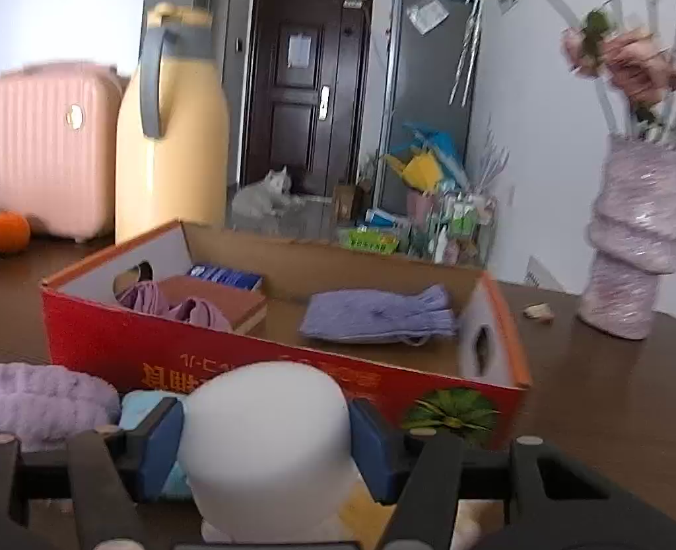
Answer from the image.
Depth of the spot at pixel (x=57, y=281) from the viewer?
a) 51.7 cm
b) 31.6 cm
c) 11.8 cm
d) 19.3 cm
b
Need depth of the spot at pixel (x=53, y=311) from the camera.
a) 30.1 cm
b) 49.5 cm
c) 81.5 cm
a
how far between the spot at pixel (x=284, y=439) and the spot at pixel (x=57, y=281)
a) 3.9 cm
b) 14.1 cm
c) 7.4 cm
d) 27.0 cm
d
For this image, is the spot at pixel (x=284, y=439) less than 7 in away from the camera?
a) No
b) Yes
b
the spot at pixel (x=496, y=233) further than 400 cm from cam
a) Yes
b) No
b
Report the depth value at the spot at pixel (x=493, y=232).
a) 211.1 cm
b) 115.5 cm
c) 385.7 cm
a
